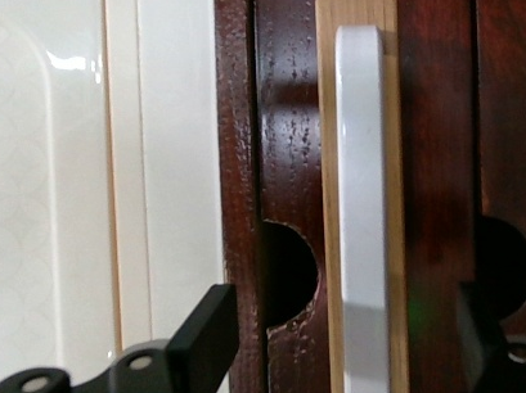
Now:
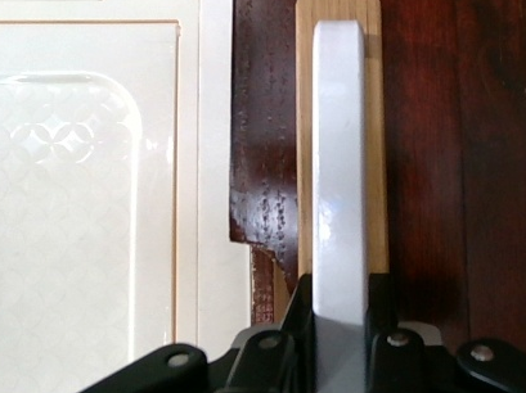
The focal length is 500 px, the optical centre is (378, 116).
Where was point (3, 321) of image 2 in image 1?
out of view
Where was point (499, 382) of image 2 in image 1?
on the gripper
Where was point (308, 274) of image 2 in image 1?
on the gripper
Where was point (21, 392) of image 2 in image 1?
out of view
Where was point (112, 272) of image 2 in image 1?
[27, 295]
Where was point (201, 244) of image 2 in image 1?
[152, 256]
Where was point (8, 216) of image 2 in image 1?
out of view
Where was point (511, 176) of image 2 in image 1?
out of view
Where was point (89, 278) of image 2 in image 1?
out of view
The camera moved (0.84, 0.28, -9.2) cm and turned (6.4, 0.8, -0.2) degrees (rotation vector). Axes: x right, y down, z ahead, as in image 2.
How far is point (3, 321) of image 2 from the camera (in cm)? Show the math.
In image 1: out of view, so can't triangulate
Depth by eye: about 26.4 cm
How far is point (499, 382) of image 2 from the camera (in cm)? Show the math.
In image 1: it moves with the camera, so can't triangulate
Depth by eye: about 9.9 cm
